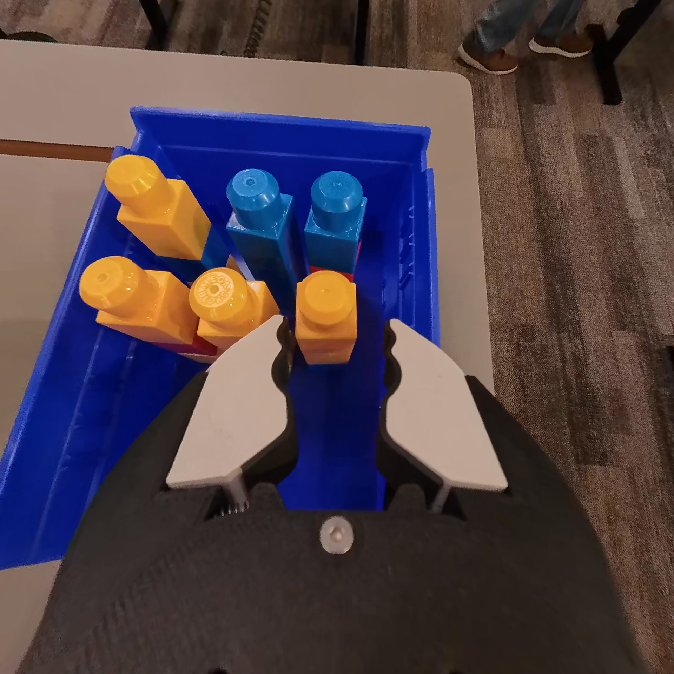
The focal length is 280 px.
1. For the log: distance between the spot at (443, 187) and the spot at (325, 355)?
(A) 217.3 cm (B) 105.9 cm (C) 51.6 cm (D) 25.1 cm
D
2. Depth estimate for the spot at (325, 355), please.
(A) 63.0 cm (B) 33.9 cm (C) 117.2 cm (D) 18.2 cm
D
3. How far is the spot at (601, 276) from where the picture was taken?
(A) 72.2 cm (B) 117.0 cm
B
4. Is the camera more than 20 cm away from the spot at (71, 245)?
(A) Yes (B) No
A
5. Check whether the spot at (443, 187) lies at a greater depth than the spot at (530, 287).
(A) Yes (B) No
B
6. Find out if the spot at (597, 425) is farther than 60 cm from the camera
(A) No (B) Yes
B
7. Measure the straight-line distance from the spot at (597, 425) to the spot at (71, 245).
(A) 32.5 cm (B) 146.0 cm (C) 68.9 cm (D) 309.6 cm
B
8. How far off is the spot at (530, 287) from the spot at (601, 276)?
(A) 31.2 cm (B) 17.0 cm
A
